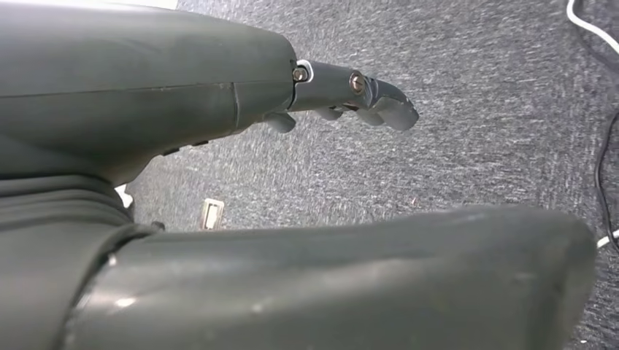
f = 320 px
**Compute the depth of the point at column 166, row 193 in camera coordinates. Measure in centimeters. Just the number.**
102.7

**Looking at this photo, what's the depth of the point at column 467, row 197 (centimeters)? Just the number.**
53.1

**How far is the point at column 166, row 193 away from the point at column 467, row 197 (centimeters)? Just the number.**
88.9

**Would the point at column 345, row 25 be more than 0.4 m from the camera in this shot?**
yep

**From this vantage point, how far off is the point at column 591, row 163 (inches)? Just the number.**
17.8

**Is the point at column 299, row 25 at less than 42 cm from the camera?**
nope

